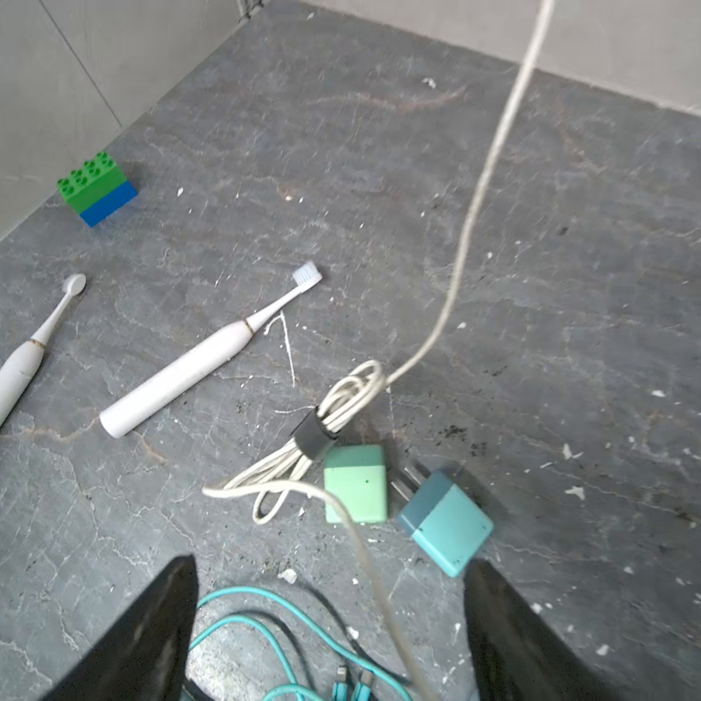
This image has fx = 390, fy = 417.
- gap fingertips the brush at (217, 349): 251 millimetres
